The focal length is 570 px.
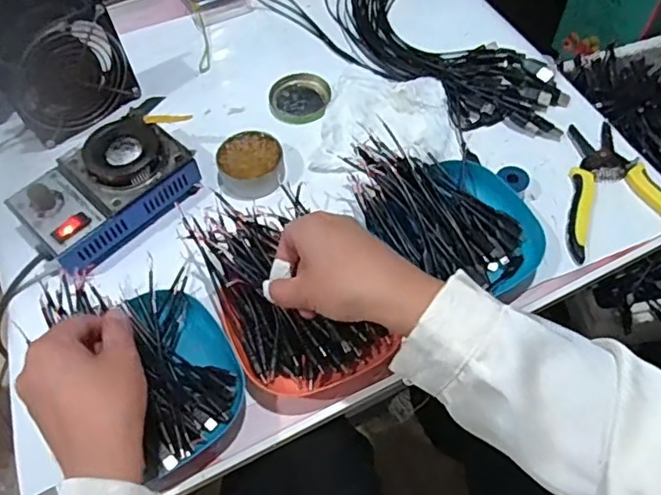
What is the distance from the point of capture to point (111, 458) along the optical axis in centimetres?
31.9

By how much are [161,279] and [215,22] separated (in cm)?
35.6

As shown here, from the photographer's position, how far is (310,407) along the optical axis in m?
0.448

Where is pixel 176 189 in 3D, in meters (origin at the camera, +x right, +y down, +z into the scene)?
(-0.144, -0.054, 0.536)

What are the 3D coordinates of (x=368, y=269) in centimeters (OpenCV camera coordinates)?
(2.4, 1.3, 35.6)

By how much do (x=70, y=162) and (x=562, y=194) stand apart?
0.461m

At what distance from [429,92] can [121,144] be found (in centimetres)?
31.2

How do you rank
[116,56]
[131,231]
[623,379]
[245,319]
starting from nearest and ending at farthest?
[623,379]
[245,319]
[131,231]
[116,56]

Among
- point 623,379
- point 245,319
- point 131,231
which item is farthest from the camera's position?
point 131,231

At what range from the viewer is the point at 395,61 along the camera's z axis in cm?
63.4

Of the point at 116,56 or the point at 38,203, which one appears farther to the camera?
the point at 116,56

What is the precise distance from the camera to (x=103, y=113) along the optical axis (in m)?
0.603

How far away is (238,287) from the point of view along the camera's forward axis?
18.51 inches

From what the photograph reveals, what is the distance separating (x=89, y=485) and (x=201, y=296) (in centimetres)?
21.4

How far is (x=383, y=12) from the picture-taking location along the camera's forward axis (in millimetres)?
686

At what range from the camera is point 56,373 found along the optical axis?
336mm

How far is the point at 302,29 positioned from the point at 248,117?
149mm

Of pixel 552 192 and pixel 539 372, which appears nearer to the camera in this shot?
pixel 539 372

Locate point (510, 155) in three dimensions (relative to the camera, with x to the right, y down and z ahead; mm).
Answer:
(180, -93, 570)

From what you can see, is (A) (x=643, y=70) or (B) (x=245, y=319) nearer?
(B) (x=245, y=319)

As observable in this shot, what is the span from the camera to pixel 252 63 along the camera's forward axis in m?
0.657

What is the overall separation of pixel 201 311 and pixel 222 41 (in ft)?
1.194

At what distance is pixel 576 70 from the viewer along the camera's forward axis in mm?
859
